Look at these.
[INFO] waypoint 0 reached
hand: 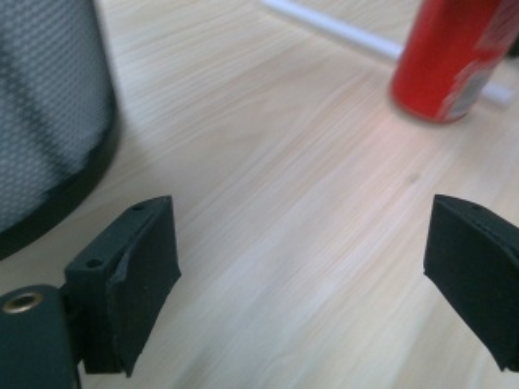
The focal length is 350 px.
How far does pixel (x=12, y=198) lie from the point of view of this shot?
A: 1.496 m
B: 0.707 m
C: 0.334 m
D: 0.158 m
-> D: 0.158 m
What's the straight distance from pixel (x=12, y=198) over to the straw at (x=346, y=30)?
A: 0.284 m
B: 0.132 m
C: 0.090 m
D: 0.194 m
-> A: 0.284 m
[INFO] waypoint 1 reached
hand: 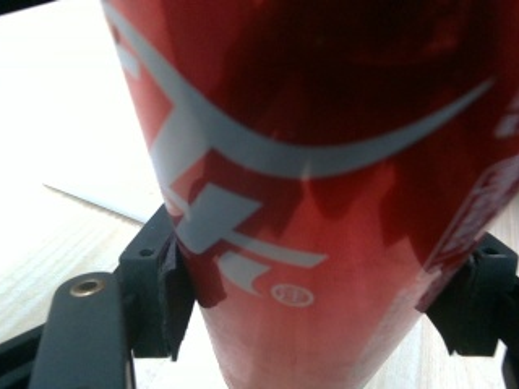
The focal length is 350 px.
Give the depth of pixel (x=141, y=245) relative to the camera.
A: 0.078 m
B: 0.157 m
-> A: 0.078 m
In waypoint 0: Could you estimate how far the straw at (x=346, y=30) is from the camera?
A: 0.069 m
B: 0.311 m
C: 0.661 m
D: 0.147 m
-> B: 0.311 m
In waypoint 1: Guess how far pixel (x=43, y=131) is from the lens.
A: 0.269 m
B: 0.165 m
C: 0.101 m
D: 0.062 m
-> A: 0.269 m
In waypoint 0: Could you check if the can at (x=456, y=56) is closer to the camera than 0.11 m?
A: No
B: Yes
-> A: No
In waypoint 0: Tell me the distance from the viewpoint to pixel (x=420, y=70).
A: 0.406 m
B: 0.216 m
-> B: 0.216 m
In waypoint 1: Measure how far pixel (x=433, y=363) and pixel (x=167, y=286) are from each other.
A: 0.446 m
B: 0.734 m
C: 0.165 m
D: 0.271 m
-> C: 0.165 m
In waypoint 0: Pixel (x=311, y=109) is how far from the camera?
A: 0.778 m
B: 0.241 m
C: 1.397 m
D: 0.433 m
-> B: 0.241 m
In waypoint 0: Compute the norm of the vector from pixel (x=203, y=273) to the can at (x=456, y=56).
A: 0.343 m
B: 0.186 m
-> B: 0.186 m
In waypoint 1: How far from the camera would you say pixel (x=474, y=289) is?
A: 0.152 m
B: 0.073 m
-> B: 0.073 m
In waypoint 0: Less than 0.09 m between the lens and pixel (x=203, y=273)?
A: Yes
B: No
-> B: No
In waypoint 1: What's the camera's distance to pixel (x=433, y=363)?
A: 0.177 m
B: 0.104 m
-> A: 0.177 m
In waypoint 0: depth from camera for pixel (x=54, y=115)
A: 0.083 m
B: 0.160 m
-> B: 0.160 m
